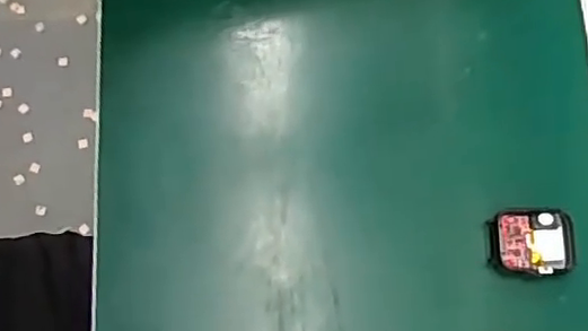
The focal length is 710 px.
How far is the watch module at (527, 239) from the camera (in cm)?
39.4
